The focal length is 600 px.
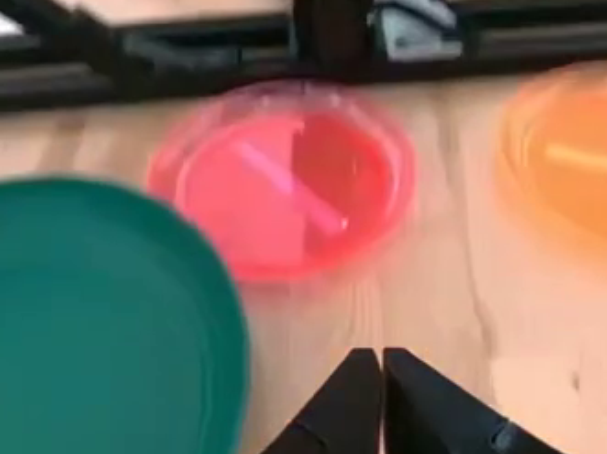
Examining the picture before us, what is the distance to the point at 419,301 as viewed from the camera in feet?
0.97

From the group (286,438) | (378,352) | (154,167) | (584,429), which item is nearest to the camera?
(286,438)

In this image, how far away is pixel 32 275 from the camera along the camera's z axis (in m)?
0.32

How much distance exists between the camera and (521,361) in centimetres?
27.1

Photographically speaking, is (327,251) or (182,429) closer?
(182,429)

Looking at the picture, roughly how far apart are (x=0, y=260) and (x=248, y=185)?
0.465 feet

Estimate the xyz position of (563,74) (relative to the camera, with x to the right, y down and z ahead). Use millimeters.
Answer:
(171, -100, 393)

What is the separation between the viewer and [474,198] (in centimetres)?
33.9

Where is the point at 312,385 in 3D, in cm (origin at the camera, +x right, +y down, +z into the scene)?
(0.4, 7.4, 27.2)

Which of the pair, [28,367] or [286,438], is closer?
[286,438]

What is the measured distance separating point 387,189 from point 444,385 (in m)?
0.26

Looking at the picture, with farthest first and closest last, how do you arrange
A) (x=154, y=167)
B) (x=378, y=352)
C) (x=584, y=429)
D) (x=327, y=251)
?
(x=154, y=167)
(x=327, y=251)
(x=378, y=352)
(x=584, y=429)

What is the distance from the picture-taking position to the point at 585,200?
32.8cm

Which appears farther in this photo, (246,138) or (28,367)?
(246,138)

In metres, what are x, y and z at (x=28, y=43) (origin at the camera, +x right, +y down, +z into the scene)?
(-0.200, -0.133, 0.446)

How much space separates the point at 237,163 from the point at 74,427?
17.7 cm

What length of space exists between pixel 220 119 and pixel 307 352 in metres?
0.18

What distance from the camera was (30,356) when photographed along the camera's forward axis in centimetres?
29.4

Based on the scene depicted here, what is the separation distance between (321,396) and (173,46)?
388 millimetres

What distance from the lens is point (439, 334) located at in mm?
284

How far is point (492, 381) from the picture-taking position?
10.45 inches

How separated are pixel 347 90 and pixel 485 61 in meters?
0.09

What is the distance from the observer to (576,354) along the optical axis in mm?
270
